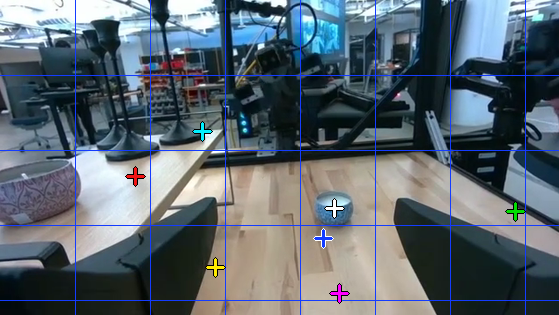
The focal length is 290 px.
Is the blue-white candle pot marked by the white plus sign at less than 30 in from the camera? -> Yes
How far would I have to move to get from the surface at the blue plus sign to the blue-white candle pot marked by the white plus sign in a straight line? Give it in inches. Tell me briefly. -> 2.1 in or so.
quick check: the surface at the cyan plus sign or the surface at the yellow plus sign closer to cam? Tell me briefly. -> The surface at the yellow plus sign is closer.
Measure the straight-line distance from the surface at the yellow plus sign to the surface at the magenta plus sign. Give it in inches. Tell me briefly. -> Roughly 6.5 in in a straight line.
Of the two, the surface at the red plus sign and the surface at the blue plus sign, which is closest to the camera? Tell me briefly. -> That's the surface at the red plus sign.
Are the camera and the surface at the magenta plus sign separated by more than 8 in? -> Yes
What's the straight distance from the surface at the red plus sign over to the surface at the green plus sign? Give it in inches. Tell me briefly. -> Around 22.5 in, point to point.
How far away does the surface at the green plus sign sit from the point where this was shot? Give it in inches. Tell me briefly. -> It's roughly 18.1 in from the lens.
